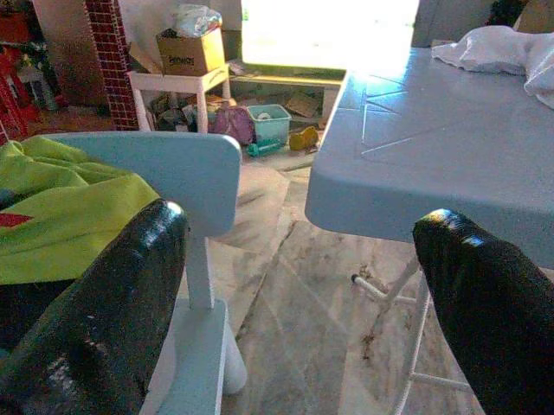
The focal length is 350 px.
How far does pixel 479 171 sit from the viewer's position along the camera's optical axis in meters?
0.250

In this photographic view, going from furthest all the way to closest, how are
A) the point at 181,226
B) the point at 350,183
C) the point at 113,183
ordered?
1. the point at 113,183
2. the point at 350,183
3. the point at 181,226

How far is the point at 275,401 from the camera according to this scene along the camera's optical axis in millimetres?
864

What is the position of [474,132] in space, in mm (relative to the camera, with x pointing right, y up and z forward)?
(179, 66, 318)

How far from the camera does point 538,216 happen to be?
0.705ft

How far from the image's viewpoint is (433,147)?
285mm

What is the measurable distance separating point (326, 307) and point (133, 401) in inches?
43.18

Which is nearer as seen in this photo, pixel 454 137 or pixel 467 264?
pixel 467 264

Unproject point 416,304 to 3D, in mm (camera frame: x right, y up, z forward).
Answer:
(302, -217, 761)

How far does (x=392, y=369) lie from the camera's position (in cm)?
93.6

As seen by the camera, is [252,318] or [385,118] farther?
[252,318]

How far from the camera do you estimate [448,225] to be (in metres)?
0.090

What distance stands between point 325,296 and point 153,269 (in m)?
1.126

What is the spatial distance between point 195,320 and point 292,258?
0.650 metres

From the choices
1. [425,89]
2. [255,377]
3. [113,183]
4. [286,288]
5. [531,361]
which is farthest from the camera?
[286,288]

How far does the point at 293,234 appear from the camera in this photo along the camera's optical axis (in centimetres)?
141.5

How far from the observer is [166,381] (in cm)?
54.4

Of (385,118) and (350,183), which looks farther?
(385,118)

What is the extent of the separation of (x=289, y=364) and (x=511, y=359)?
0.970 metres

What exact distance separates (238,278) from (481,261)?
1.173 metres

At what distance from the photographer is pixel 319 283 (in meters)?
1.200

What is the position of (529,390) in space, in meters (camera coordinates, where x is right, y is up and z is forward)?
(0.044, -0.032, 0.062)

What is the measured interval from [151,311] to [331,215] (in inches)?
7.47
